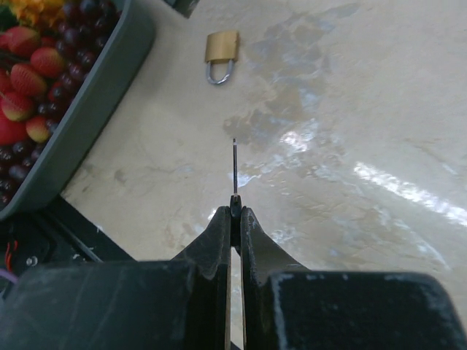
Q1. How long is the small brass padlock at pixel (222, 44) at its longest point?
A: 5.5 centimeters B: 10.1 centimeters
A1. A

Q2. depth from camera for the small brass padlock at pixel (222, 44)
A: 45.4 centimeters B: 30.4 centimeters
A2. B

